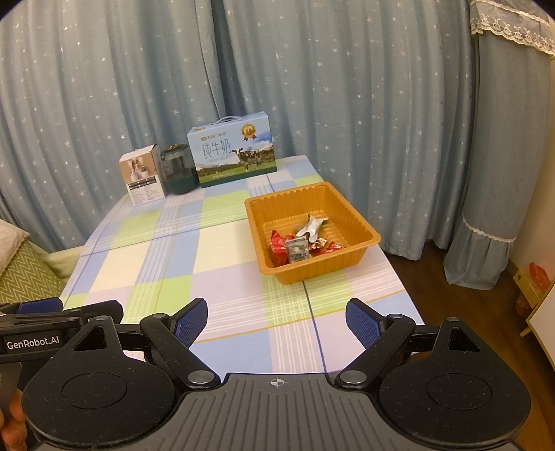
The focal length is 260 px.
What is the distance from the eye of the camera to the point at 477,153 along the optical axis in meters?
0.933

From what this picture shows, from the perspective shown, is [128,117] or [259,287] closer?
[259,287]

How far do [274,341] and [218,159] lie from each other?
661mm

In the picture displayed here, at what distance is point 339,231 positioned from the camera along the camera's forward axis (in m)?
0.571

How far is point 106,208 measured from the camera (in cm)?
109.1

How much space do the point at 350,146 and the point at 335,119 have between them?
14.1 centimetres

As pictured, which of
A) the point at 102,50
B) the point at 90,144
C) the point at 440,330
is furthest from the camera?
the point at 90,144

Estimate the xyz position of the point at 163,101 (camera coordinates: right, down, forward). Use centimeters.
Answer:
(-48.2, -58.8, 90.8)

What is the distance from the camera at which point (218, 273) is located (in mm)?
523

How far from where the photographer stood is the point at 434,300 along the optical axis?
1.220m

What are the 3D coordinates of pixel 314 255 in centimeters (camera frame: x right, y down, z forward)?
(7.2, 3.0, 51.0)

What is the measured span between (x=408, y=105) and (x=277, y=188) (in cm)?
80.6

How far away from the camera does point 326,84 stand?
907 millimetres

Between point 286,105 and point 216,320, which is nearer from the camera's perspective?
point 216,320

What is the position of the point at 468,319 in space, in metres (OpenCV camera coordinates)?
(1.029, 0.427, 1.073)

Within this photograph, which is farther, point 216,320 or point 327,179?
point 327,179

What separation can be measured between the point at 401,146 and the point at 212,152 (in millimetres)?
908

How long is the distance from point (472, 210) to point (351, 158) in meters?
0.703

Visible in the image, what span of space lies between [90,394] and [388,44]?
1306mm

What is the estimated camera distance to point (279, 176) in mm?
862

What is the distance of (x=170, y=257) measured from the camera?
1.933 feet

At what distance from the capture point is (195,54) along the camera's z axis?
0.736m

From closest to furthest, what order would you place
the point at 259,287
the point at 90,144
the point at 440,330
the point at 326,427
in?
the point at 326,427 → the point at 440,330 → the point at 259,287 → the point at 90,144
